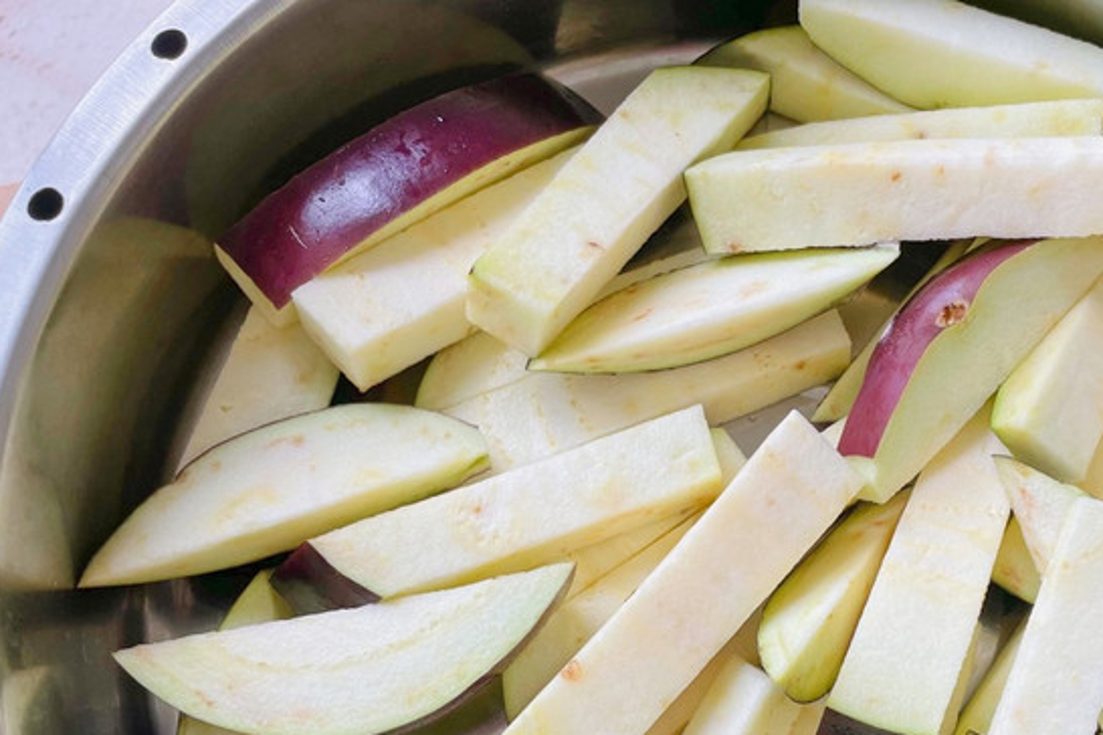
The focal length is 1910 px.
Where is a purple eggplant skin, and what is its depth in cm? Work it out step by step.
Position in the image: (396, 174)
Endpoints: (231, 259), (566, 89)
Size in pixels = sqrt((566 - 231)**2 + (259 - 89)**2) = 376 px
Physical size ~ 7.2 cm
Distance = focal length * physical size / size in pixels = 1910 * 7.2 / 376 = 36.6 cm
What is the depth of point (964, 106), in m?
0.375
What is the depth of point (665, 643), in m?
0.341
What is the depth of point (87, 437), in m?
0.357
